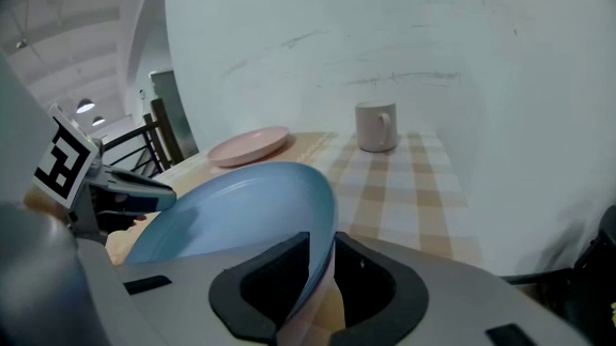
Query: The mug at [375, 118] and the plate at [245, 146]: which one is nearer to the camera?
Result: The mug
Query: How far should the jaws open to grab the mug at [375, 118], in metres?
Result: 0.077 metres
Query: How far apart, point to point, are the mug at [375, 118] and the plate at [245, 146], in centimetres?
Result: 42.1 centimetres
